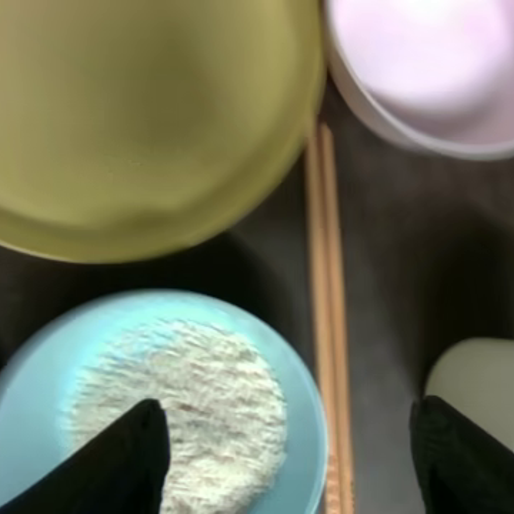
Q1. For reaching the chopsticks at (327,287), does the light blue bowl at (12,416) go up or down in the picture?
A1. up

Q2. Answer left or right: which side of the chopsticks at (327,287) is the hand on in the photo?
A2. left

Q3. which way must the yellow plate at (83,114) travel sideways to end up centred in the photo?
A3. right

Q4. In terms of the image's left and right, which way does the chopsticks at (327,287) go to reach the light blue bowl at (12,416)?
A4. left

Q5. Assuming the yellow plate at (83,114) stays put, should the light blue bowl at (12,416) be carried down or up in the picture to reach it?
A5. up

